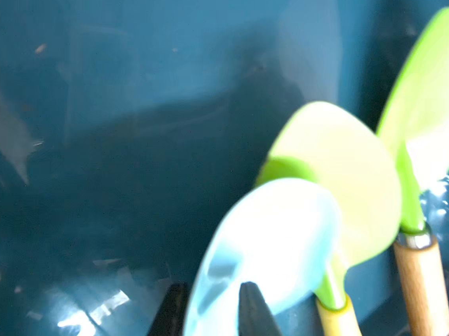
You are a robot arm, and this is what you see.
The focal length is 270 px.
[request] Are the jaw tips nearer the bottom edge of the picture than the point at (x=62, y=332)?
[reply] No.
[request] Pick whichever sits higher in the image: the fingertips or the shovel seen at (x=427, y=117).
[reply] The shovel seen at (x=427, y=117) is higher in the image.
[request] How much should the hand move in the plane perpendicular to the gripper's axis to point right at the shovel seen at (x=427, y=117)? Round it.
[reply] Shift 4 inches right and 2 inches up.
